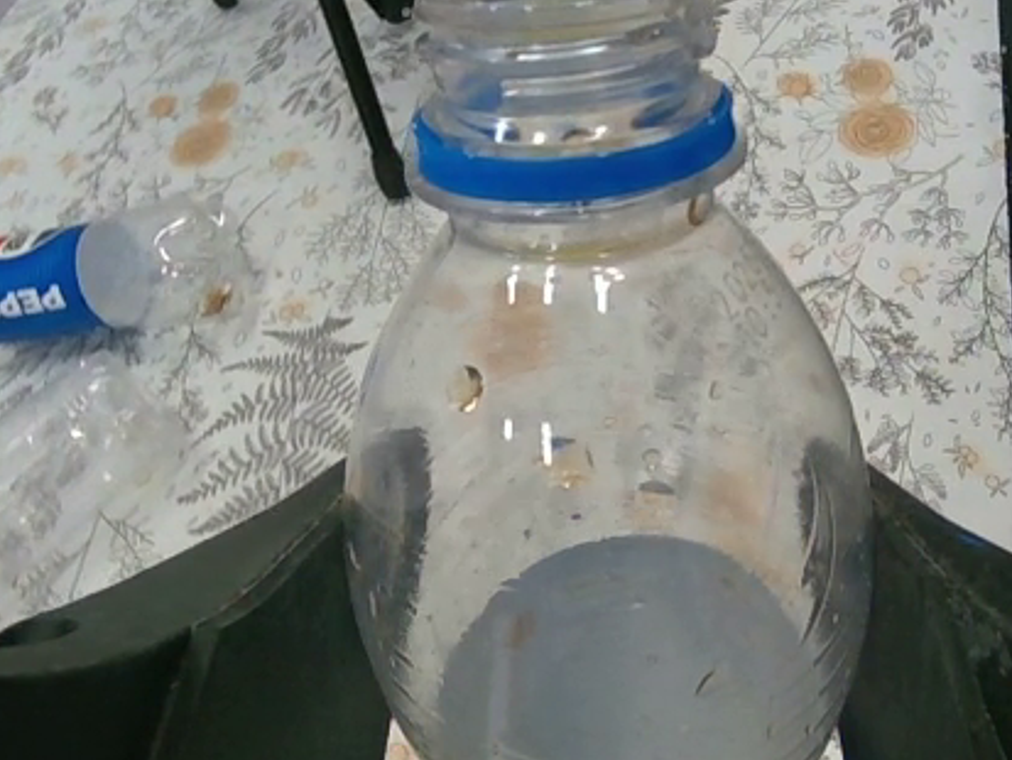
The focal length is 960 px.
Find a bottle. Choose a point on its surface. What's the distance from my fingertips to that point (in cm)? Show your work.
Where the fingertips would meet: pixel (616, 459), depth ≈ 14.9 cm
Bottle: pixel (158, 266), depth ≈ 47.0 cm
Ahead = object depth - fingertip depth = 47.0 - 14.9 = 32.1 cm
Right of the fingertips ≈ -22.8 cm
Down from the fingertips ≈ -5.6 cm
Distance = √(ahead² + right² + down²) = √(32.1² + (-22.8)² + (-5.6)²) = 39.8 cm
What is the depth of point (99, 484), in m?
0.462
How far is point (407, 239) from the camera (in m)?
0.517
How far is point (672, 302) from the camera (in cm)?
8.5
